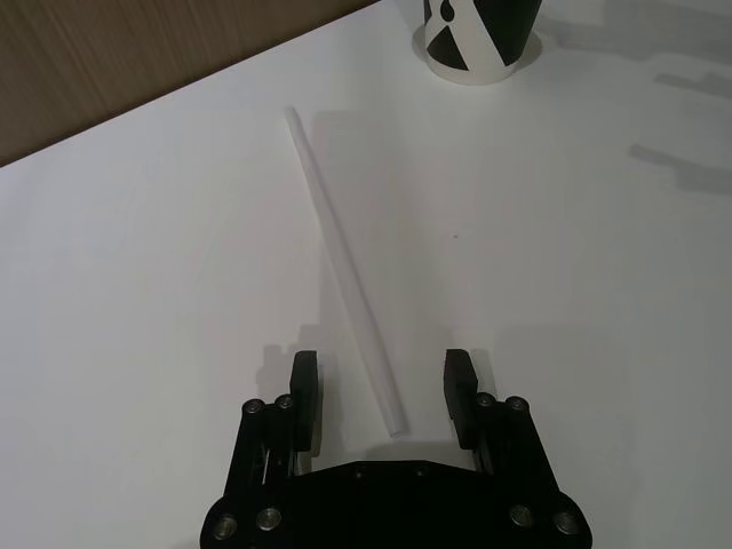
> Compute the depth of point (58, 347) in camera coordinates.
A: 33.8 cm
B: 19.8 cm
B
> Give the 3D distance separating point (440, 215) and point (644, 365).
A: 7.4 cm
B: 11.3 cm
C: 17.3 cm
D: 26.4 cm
B
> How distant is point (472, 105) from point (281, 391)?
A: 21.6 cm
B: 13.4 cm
A
